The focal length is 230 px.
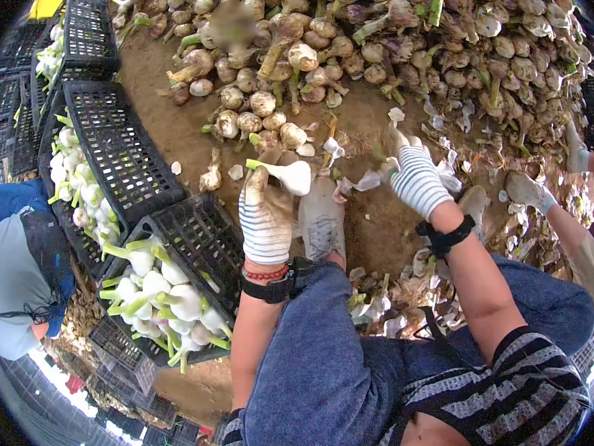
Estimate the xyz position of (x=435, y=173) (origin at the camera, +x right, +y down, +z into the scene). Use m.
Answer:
(0.205, -0.072, 0.288)

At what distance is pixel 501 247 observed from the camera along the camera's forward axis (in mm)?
491

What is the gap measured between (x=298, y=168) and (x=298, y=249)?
0.27 meters

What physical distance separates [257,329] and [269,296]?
2.12 inches

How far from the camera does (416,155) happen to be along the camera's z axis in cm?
30.6

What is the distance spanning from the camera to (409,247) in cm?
51.3

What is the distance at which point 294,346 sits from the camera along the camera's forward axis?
209 millimetres

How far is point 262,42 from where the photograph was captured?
336mm

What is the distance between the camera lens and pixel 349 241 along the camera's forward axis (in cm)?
52.3

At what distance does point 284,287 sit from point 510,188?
0.65 metres

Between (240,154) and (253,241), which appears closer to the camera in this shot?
(253,241)

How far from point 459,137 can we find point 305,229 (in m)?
0.43

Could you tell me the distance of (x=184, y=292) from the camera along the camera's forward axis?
0.34m

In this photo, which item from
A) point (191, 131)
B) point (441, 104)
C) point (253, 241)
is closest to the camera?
point (253, 241)

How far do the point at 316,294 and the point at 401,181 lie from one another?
0.678ft

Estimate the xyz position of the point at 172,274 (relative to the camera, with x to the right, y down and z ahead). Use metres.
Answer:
(-0.216, 0.090, 0.346)

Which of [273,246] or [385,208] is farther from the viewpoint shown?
[385,208]

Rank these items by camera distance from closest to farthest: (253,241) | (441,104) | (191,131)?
(253,241)
(441,104)
(191,131)

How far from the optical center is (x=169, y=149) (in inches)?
19.50

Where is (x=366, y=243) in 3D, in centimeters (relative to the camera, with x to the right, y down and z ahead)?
(16.3, 4.9, 51.8)

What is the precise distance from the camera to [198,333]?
395 mm

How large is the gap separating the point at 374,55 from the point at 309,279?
1.323 feet

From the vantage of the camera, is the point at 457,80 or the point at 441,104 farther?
the point at 441,104
